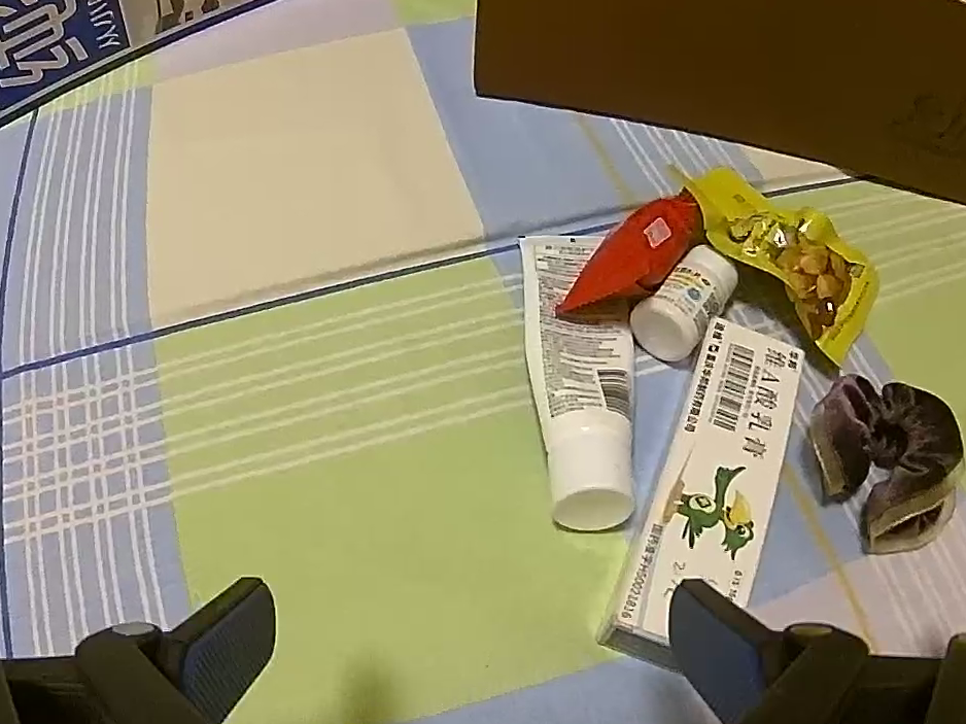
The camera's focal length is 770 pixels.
gripper aperture needed for the red sachet?
A. 0.027 m
B. 0.014 m
-> A
Where along the depth axis is the white tube at (581, 362), counting from the camera?
A. 0.526 m
B. 0.279 m
-> B
will need to grip the small white bottle, how wide is it
-> 0.024 m
